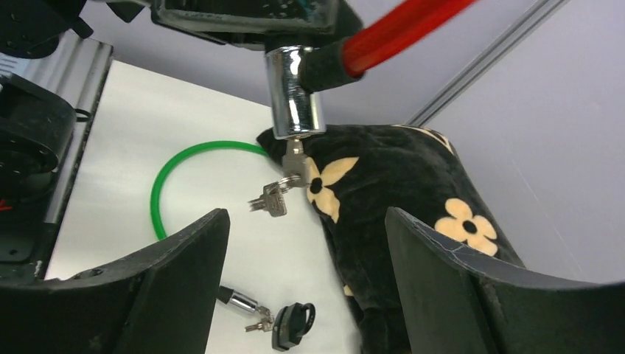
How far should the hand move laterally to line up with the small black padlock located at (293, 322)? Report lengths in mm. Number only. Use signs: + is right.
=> -21
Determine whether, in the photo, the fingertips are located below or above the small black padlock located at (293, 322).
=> above
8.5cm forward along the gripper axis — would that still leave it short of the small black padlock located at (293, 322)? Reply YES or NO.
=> NO
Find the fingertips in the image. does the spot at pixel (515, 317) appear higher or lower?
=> lower
